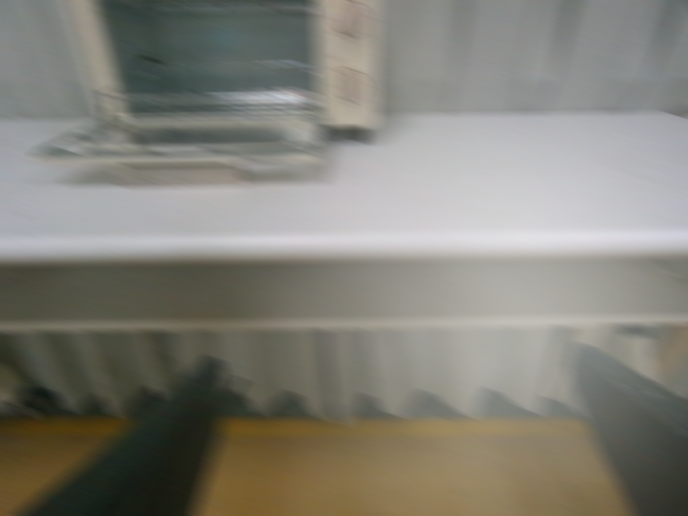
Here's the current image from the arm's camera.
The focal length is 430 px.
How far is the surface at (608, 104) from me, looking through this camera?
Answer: 27.8 inches
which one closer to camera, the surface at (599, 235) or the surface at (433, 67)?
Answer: the surface at (599, 235)
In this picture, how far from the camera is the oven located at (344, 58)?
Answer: 20.4 inches
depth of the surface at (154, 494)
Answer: 2.8 inches
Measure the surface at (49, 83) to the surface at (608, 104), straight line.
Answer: 35.9 inches
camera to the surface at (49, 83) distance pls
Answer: 26.7 inches
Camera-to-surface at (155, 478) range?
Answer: 2.8 inches
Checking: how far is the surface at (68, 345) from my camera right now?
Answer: 36.9 inches
